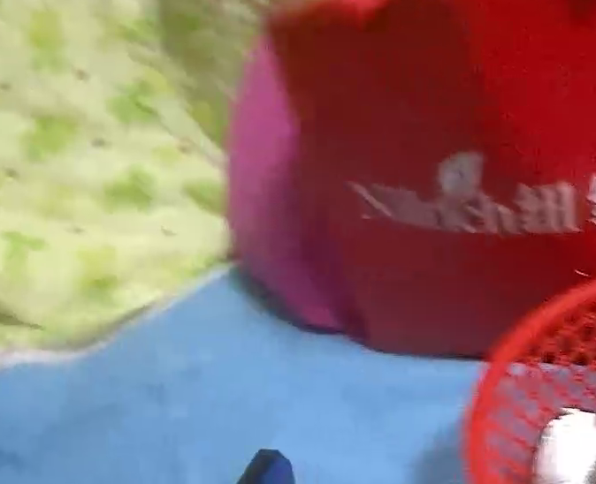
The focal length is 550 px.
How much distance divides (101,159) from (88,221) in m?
0.12

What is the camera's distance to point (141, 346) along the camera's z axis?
756mm

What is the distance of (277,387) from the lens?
0.54 m

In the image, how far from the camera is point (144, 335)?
2.606 feet

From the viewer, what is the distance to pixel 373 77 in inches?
13.07

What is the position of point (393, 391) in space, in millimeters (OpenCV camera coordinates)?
(84, 134, 467)

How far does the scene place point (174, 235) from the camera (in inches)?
38.86

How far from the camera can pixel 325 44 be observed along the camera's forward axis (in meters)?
0.34

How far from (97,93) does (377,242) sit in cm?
82.2

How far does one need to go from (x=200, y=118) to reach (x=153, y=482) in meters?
0.72

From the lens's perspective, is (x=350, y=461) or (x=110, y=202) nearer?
(x=350, y=461)

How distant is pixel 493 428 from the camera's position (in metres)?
0.25

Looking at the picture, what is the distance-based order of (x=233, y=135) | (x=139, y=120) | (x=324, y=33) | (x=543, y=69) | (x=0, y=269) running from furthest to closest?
(x=139, y=120)
(x=0, y=269)
(x=233, y=135)
(x=324, y=33)
(x=543, y=69)

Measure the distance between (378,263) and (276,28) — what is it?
0.21 metres

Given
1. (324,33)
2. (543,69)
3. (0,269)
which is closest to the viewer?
(543,69)

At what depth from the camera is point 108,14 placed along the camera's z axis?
0.99m

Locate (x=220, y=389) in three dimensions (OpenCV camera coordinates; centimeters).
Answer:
(-8.9, 15.5, 57.5)

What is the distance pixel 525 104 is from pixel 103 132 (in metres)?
0.93

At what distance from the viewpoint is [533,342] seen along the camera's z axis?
27.9 centimetres

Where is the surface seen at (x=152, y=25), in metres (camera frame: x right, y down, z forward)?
(-0.313, -0.431, 1.007)

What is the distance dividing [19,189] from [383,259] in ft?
2.85

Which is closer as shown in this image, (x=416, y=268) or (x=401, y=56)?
(x=401, y=56)

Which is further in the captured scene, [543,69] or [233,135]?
[233,135]
